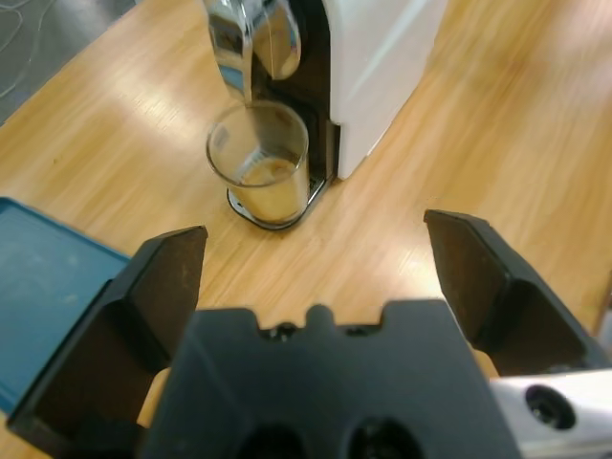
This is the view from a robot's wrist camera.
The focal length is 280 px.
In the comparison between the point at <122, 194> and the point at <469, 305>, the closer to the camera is the point at <469, 305>.
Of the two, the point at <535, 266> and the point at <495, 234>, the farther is the point at <535, 266>.
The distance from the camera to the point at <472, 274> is 8.7 cm.
